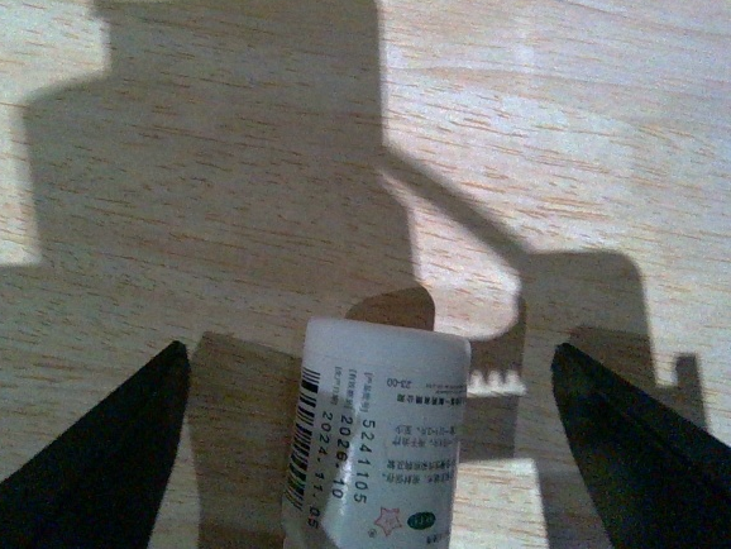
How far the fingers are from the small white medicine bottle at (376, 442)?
0.9 inches

